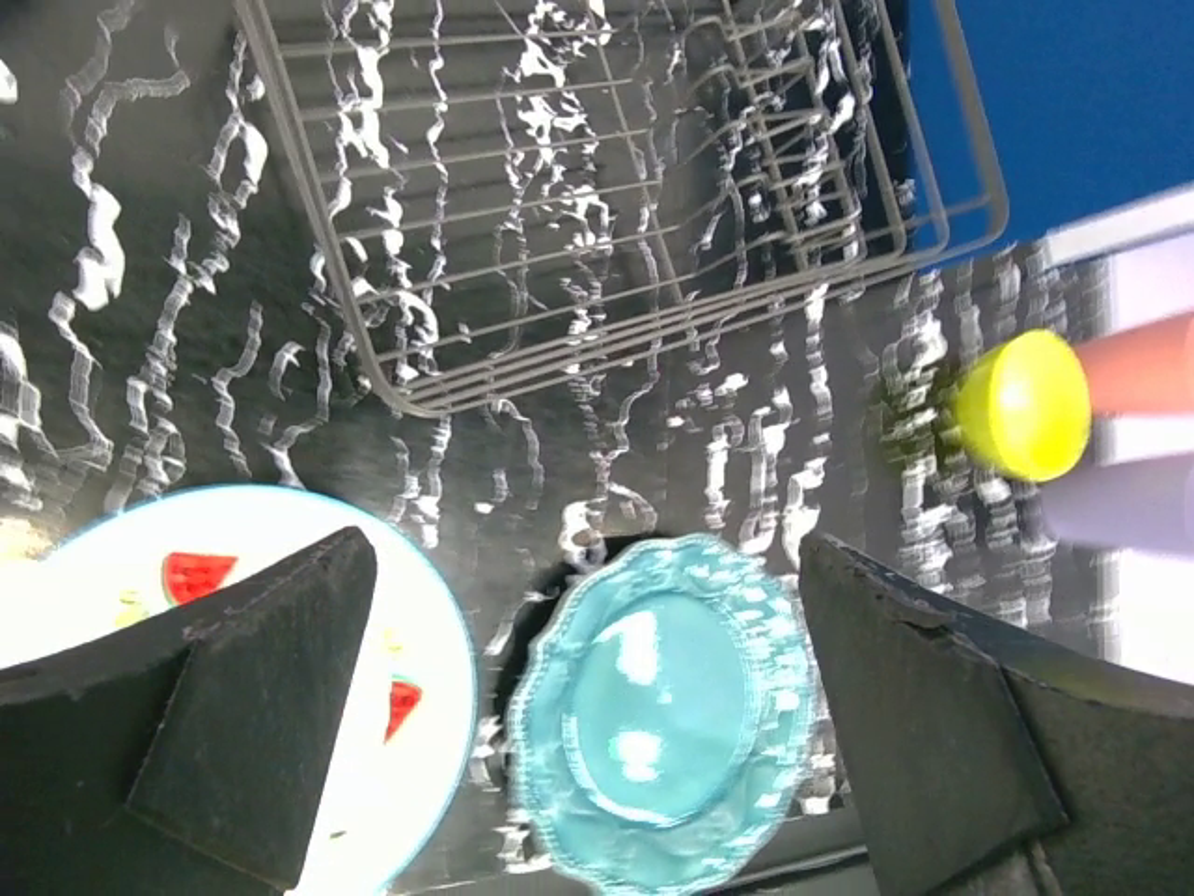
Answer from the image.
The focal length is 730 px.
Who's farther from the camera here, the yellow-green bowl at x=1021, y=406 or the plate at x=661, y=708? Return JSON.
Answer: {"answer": "yellow-green bowl"}
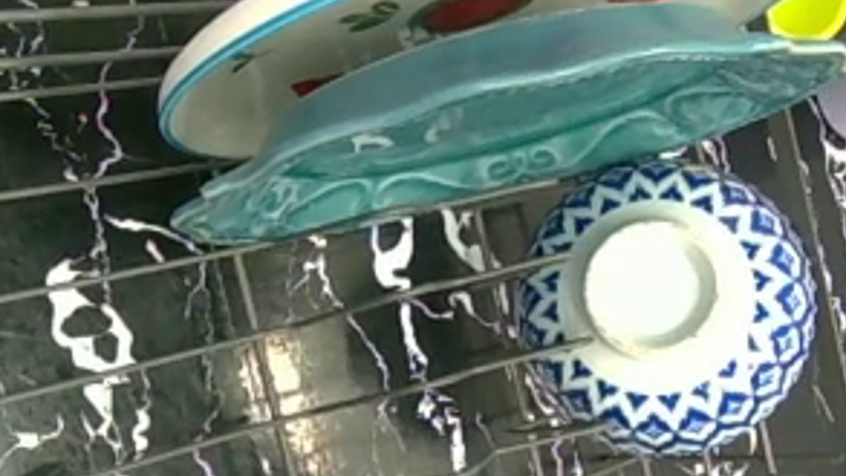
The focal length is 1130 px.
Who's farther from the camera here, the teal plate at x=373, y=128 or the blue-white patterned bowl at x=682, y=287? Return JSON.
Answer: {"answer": "blue-white patterned bowl"}
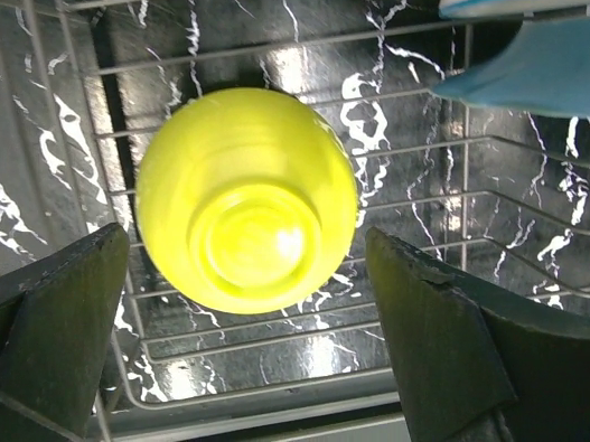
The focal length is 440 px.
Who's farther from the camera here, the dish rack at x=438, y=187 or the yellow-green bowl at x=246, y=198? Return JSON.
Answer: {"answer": "dish rack"}
